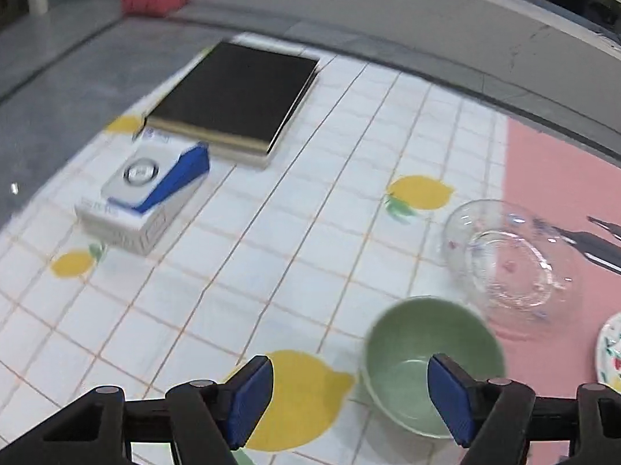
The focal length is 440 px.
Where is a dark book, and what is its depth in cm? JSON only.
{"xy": [237, 101], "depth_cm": 41.5}
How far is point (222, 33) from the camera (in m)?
1.34
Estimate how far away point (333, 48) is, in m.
1.37
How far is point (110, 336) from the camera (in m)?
0.27
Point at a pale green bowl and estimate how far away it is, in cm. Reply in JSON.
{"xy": [413, 330], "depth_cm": 27.7}
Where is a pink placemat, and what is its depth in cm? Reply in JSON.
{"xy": [564, 184], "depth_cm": 46.5}
